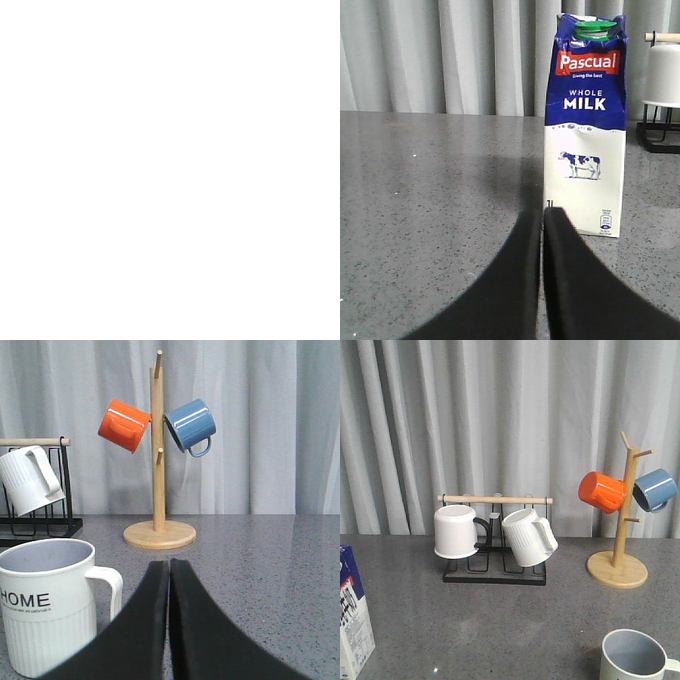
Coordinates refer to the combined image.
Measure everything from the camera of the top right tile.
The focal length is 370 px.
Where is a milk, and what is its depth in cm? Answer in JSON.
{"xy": [584, 125], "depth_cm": 32.8}
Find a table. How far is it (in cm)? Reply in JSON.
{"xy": [398, 205], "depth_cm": 40.8}
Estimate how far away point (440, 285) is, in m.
0.29
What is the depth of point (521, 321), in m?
0.06
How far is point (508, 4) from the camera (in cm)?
72.2
